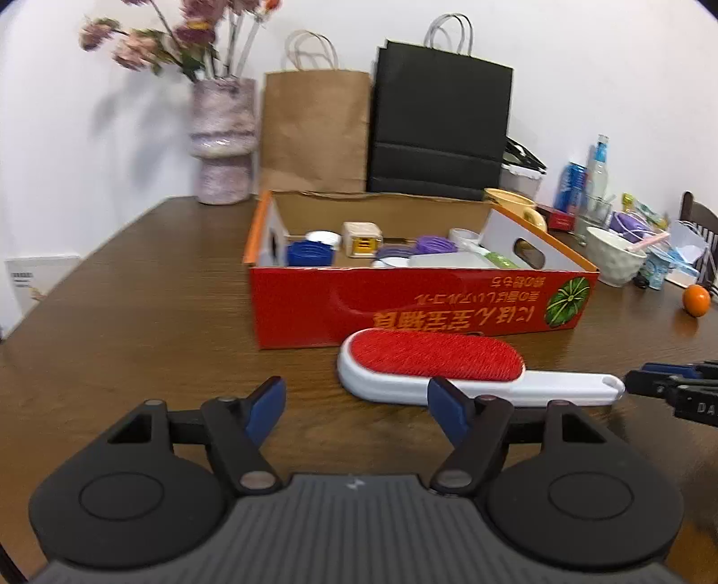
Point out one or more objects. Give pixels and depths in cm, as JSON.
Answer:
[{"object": "brush", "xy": [431, 364], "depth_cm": 20.8}, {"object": "table", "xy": [135, 315], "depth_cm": 26.7}, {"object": "box", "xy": [404, 297], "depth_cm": 24.0}]

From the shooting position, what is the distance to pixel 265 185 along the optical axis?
2.001ft

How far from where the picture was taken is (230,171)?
1.826 feet

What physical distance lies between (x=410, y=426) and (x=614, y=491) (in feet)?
0.53

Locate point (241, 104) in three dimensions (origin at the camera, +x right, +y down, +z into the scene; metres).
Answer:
(-0.204, -0.342, 0.493)

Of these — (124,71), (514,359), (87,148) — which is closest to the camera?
(514,359)

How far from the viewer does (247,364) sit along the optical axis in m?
0.23

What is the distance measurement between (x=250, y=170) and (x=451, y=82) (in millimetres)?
415

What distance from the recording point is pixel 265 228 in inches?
11.94

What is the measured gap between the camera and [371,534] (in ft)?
0.15

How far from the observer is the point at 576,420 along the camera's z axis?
3.03 inches

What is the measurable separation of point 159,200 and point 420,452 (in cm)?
76.0

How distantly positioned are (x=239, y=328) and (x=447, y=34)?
697mm

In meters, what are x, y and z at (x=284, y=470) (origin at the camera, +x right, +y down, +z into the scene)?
(-0.040, 0.094, 0.164)

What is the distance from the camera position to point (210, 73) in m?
0.45

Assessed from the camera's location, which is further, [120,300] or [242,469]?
[120,300]

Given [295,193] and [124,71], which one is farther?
[124,71]

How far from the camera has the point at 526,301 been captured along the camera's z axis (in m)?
0.27
